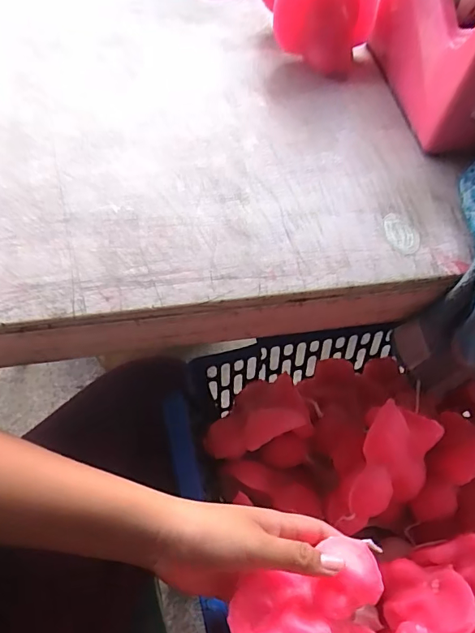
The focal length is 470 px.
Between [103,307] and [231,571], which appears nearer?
[231,571]

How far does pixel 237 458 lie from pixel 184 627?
1.815 feet

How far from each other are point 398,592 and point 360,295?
0.27m

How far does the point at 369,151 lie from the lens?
0.46m

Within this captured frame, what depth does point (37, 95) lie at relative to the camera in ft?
1.52

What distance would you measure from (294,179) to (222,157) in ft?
0.21

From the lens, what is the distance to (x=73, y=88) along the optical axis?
469mm

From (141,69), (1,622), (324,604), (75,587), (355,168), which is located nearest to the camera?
(324,604)

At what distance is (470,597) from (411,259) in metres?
0.29

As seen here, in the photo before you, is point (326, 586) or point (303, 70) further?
point (303, 70)

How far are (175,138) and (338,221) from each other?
0.517 feet

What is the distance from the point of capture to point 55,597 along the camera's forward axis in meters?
0.35

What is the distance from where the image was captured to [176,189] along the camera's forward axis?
404mm

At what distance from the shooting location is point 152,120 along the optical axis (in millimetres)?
452

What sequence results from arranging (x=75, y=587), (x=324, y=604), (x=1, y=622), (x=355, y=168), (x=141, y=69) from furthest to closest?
1. (x=141, y=69)
2. (x=355, y=168)
3. (x=75, y=587)
4. (x=1, y=622)
5. (x=324, y=604)

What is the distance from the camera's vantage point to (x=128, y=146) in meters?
0.43

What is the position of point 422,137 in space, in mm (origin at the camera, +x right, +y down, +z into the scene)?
(162, -145, 465)

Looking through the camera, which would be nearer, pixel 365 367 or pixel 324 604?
pixel 324 604

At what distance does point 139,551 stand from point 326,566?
0.12 metres

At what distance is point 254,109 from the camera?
0.48m

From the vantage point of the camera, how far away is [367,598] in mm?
269

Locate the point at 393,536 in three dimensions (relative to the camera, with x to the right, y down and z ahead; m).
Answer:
(0.163, 0.232, 0.456)

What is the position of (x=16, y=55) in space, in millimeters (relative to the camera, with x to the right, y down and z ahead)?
(-206, -230, 500)
